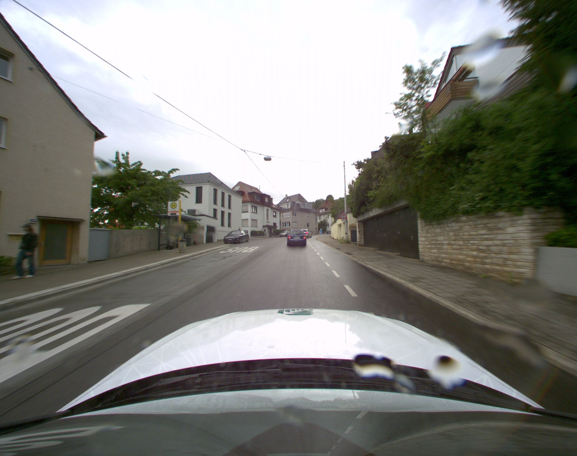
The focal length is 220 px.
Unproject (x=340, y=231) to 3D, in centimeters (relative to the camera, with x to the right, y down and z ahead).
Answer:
(625, 68, 2815)

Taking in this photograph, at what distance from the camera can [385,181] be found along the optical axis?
40.8 feet

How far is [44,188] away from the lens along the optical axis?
31.8 ft

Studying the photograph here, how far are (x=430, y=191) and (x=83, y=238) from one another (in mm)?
16028

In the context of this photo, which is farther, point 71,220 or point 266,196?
point 266,196

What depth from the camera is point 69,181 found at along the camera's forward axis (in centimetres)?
1048

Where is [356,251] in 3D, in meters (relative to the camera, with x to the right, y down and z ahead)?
(4.11, 1.55, 13.78)

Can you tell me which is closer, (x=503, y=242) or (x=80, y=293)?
(x=503, y=242)

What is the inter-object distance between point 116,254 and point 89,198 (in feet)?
11.3

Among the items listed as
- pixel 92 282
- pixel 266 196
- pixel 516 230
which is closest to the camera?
pixel 516 230

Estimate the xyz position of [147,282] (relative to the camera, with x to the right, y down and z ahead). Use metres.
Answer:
(-4.48, 1.69, 6.67)

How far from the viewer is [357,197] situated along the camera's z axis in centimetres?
1673

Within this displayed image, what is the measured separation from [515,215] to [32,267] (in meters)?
14.8

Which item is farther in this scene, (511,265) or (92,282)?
(92,282)

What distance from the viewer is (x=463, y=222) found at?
22.3 feet

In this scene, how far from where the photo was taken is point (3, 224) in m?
8.65

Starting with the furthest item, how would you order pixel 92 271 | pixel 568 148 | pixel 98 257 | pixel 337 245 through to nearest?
1. pixel 337 245
2. pixel 98 257
3. pixel 92 271
4. pixel 568 148

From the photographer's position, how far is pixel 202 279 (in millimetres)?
6654

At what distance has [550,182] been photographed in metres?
4.80

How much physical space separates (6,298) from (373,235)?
1674cm

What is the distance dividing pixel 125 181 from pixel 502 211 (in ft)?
68.6

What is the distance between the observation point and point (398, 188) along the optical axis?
9522 mm

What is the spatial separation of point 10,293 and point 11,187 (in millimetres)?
6583
